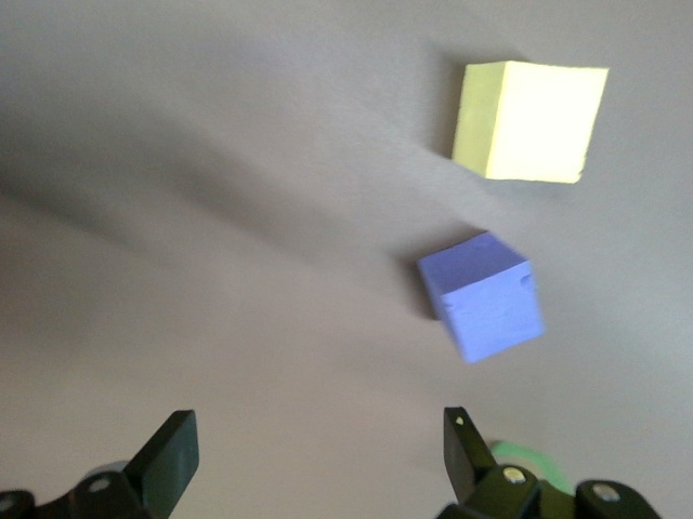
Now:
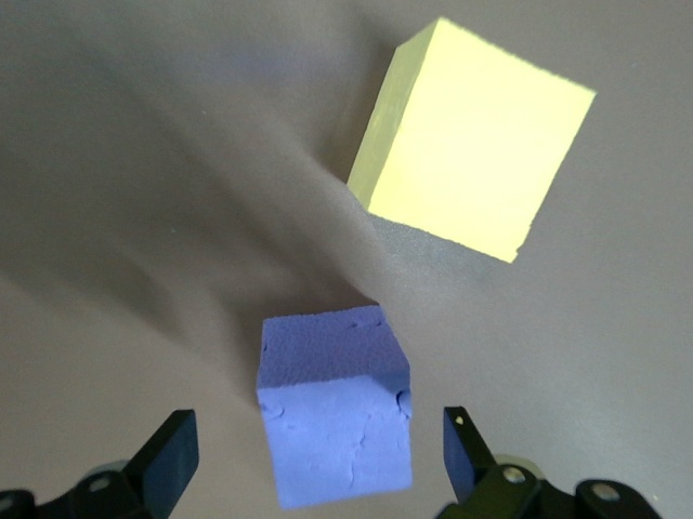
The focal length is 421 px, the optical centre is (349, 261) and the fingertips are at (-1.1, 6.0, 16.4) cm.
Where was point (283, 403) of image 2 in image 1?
[457, 300]
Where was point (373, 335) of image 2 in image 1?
[493, 250]
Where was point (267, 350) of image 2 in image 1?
[432, 275]
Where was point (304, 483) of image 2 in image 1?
[478, 345]
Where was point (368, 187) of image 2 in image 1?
[481, 163]
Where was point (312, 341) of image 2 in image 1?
[456, 263]
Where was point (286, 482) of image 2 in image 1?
[467, 347]
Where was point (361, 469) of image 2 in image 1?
[510, 329]
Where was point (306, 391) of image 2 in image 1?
[468, 290]
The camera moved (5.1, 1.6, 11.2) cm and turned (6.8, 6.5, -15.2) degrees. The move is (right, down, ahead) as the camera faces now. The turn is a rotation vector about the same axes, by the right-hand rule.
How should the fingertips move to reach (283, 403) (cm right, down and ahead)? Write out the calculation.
Same point in image 1: (457, 300)
Lens distortion: small
Without the rotation = (457, 300) rotated by (-6.8, -6.5, 15.2) degrees = (389, 370)
Parallax in x = 389 - 283 = 106 px
Pixels from centre = 389 - 349 = 40 px
Depth = (focal length · move right - pixels from centre · move ahead) / parallax = (421 · 5.1 - 40 · 11.2) / 106 = (2147.1 - 448) / 106 = 1699.1 / 106 = 16.0 cm
Right of the camera = (x - centre x) · depth / focal length = (283 - 349) · 16.0 / 421 = -2.5 cm
Down from the camera = (y - centre y) · depth / focal length = (403 - 261) · 16.0 / 421 = 5.4 cm
From the fingertips = (right, down, depth) - fingertips = (-2.5, 5.4, 16.0) - (-1.1, 6.0, 16.4) = (-1.4, -0.6, -0.4) cm
Between the fingers? yes
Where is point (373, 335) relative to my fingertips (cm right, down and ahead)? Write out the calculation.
Same point in image 1: (493, 250)
Lens distortion: small
Without the rotation = (493, 250) rotated by (-6.8, -6.5, 15.2) degrees = (434, 330)
Parallax in x = 434 - 373 = 61 px
Pixels from centre = 434 - 349 = 85 px
Depth = (focal length · move right - pixels from centre · move ahead) / parallax = (421 · 5.1 - 85 · 11.2) / 61 = (2147.1 - 952) / 61 = 1195.1 / 61 = 19.6 cm
Right of the camera = (x - centre x) · depth / focal length = (373 - 349) · 19.6 / 421 = 1.1 cm
Down from the camera = (y - centre y) · depth / focal length = (335 - 261) · 19.6 / 421 = 3.4 cm
From the fingertips = (right, down, depth) - fingertips = (1.1, 3.4, 19.6) - (-1.1, 6.0, 16.4) = (2.2, -2.6, 3.2) cm
Between the fingers? no
